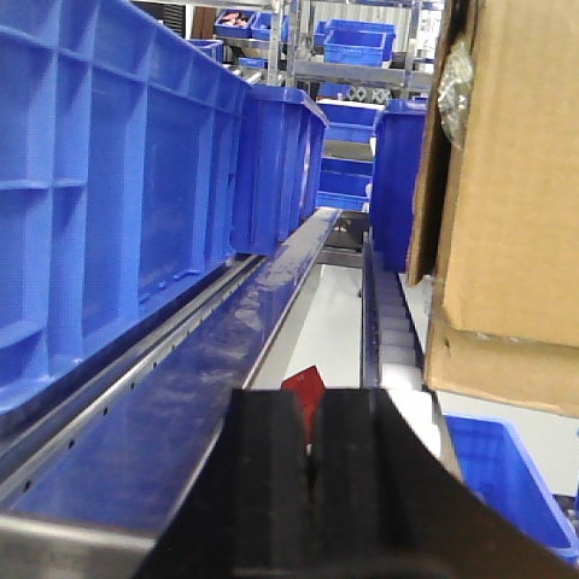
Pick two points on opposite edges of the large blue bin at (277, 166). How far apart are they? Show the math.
Actual size ≈ 17.2 cm
Edges: (264, 253), (290, 89)
Size in the image = √((290 − 264)² + (253 − 89)²) = 166 px
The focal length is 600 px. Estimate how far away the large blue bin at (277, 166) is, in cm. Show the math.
Distance from the camera = focal length × actual size / size in the image = 600 × 17.2 / 166 = 62.2 cm
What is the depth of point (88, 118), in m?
0.262
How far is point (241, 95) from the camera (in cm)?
55.7
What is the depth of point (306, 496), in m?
0.080
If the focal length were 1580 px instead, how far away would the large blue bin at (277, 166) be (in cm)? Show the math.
Distance from the camera = focal length × actual size / size in the image = 1580 × 17.2 / 166 = 163.7 cm
